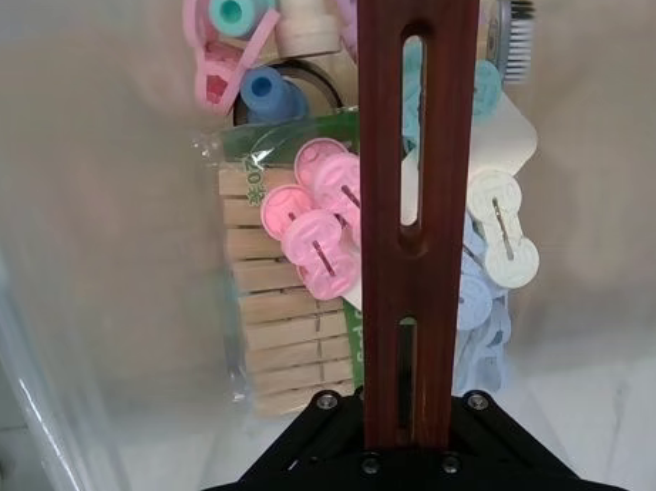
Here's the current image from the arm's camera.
Of pixel (390, 423) and pixel (623, 454), which sits deeper in the scene? Reply in plain English.

Pixel (623, 454) is the more distant one.

Depth of pixel (586, 157) from the viewer (metres)? Reply in plain English.

It's about 0.379 metres away.

Which lies at the greater depth: pixel (363, 478) or pixel (547, 283)? Reply in plain English.

Pixel (547, 283) sits farther back.

how far between pixel (401, 266) and pixel (390, 423)
Answer in metres. Reply in plain English.

My estimate is 0.040 metres.

Any idea how far pixel (623, 454) is from pixel (547, 283) (metres)? Reply in plain English.

0.182 metres or so.

distance from camera to pixel (401, 266) (metres)? Reply in plain English.

The camera is 0.109 metres from pixel (401, 266).

What's the length of the vector from pixel (441, 458) to pixel (586, 157) (metres)? Reply in plain English.

They're about 0.319 metres apart.

